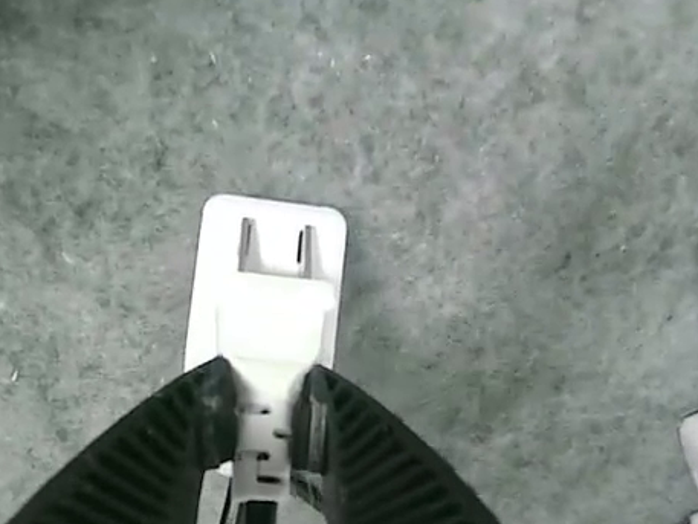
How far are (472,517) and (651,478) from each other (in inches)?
5.02

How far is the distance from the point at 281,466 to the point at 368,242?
5.7 centimetres

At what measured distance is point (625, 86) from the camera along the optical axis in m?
0.148

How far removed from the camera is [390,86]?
5.74 inches

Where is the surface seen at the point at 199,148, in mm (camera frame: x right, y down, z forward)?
(-33, -25, 148)

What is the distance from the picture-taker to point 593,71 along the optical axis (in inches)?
5.77

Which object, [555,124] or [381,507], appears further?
[555,124]

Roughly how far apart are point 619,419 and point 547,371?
26mm

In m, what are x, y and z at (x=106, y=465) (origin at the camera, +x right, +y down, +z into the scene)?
(-0.034, 0.029, 0.095)

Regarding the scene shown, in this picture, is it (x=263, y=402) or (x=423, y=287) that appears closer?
(x=263, y=402)

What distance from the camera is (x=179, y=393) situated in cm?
11.4

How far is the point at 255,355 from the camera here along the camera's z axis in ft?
0.421

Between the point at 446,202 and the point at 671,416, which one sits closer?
the point at 446,202

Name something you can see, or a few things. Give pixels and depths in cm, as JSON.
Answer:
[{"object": "socket", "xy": [271, 237], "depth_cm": 15.3}, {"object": "plug", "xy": [274, 330], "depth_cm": 12.9}]

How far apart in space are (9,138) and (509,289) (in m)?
0.118

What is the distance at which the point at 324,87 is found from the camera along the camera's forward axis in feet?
0.476

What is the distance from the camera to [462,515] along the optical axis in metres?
0.091

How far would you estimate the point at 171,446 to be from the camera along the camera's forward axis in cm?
10.3
